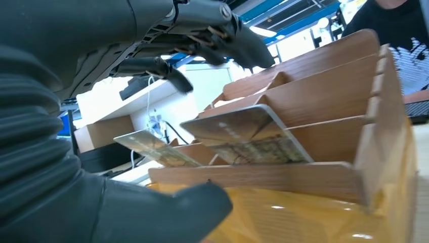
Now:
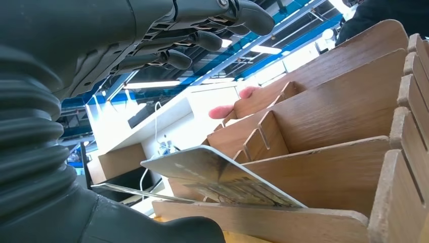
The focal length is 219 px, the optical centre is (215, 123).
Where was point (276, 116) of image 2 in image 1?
[268, 100]
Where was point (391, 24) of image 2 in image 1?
[366, 34]
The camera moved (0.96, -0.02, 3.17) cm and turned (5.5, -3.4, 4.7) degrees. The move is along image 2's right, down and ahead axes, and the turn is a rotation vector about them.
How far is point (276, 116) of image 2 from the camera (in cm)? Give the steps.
Match in image 1: (268, 100)
Lens distortion: small
With the camera's turn undone = (268, 100) rotated by (-5.5, 3.4, -4.7) degrees = (280, 116)
Shift in x = 280 − 276 = 4 px, too small to triangulate
Depth ≈ 18.4 cm
